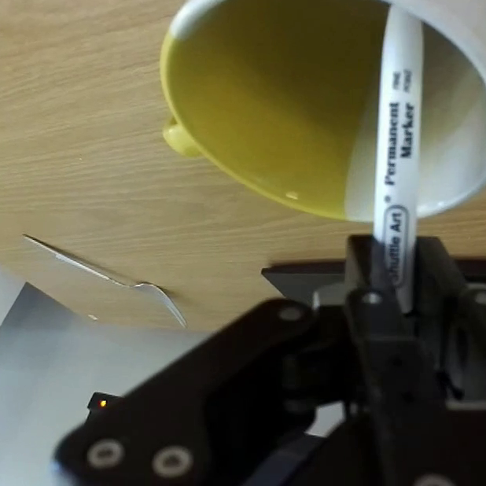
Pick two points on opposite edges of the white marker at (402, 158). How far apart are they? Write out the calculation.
Physical span: about 1.0 cm
Edge pixels: (376, 157), (417, 159)
Span in pixels = sqrt((417 - 376)^2 + (159 - 157)^2) = 41 px
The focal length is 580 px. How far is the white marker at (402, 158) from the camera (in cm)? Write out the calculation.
Distance from the camera = focal length * physical span / span in pixels = 580 * 1.0 / 41 = 14.1 cm
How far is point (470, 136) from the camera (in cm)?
17.0
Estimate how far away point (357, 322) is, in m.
0.118
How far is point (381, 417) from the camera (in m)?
0.083
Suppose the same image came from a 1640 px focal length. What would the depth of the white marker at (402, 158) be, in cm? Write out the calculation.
Distance from the camera = focal length * physical span / span in pixels = 1640 * 1.0 / 41 = 40.0 cm
